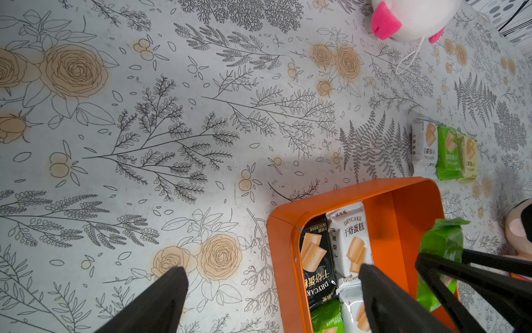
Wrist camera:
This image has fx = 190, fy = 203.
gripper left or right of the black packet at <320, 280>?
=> Left.
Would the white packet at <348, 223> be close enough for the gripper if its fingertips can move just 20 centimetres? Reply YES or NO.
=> YES.
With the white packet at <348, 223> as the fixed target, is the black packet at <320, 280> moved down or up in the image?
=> Up.
